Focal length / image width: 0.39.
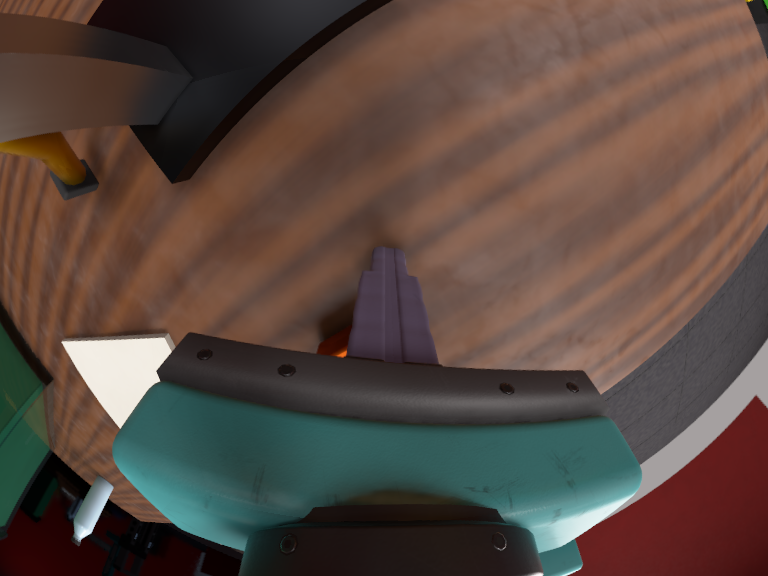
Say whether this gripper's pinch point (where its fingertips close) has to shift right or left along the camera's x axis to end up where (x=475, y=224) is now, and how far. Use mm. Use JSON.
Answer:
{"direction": "right", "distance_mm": 61}

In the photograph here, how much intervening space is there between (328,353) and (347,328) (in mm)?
25

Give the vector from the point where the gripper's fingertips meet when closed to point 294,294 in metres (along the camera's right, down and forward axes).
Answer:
(-0.069, 0.022, 0.011)

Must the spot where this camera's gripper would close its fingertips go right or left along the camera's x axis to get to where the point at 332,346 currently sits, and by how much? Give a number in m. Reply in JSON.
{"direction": "left", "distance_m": 0.040}

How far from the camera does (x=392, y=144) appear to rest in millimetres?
172

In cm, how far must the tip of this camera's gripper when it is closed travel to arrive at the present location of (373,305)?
8.4

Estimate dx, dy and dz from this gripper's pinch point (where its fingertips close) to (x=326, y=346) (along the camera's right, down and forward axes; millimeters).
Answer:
(-46, 62, 15)

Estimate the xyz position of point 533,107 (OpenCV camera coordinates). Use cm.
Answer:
(10.0, -12.0, 15.7)

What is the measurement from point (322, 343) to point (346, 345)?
0.116ft

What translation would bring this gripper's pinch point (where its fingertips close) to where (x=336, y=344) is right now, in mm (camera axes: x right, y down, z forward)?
(-37, 58, 7)

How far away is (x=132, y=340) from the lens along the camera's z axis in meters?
0.235

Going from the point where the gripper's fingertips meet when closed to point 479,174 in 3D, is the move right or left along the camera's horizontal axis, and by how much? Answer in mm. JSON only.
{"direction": "right", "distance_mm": 61}

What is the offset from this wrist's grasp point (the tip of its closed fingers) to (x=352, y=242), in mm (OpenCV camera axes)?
(-23, -14, -7)

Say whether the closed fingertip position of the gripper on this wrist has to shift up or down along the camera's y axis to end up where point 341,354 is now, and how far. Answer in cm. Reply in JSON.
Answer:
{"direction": "down", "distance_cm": 6.4}

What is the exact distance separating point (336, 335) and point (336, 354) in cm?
2.4

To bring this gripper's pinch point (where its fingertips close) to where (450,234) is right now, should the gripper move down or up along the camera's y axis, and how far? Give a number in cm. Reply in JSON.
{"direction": "up", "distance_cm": 2.0}

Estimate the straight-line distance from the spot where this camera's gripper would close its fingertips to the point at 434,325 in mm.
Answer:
64

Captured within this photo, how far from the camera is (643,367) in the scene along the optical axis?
142.3 centimetres

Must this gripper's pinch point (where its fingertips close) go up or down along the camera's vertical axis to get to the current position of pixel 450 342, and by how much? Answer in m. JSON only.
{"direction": "down", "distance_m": 0.061}

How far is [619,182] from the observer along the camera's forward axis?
0.573 feet
